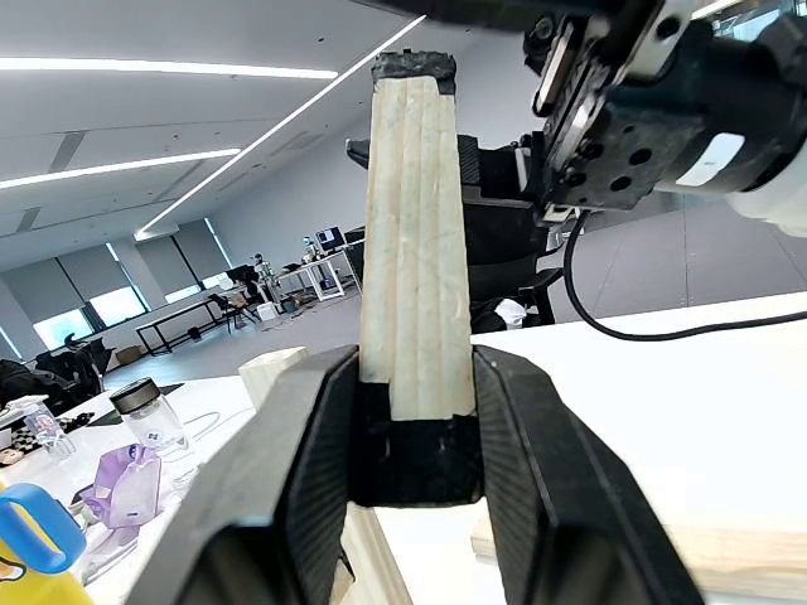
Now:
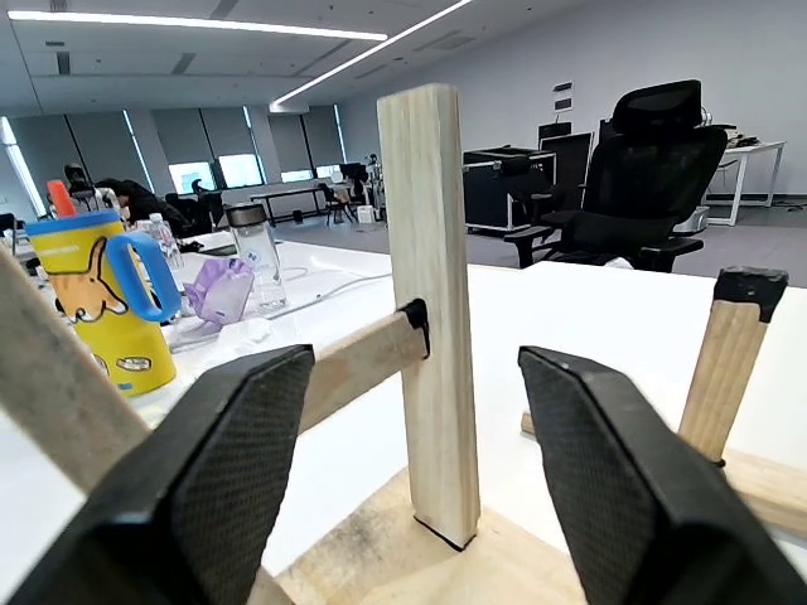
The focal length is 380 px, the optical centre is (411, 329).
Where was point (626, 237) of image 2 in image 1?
[504, 279]
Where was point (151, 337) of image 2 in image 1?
[60, 586]
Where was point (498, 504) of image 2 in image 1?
out of view
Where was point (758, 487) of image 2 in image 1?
hidden
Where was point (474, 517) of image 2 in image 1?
out of view
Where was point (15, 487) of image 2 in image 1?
out of view
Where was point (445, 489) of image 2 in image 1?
out of view
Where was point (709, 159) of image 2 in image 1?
[542, 203]
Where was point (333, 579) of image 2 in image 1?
out of view
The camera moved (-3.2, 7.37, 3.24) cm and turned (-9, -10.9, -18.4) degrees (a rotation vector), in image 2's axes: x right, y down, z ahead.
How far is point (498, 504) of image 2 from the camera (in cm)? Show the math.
Same point in image 1: out of view, so can't triangulate
Depth by eye ≈ 24.5 cm
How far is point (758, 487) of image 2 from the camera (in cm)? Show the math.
Same point in image 1: hidden, so can't triangulate
Depth by eye ≈ 21.4 cm
